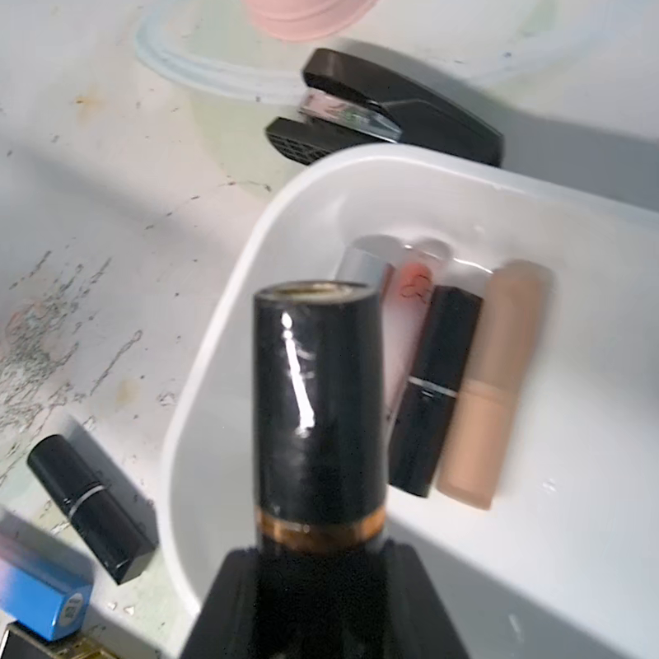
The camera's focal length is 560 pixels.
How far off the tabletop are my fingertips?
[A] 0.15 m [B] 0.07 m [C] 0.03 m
[A]

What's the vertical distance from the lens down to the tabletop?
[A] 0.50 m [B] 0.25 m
[B]

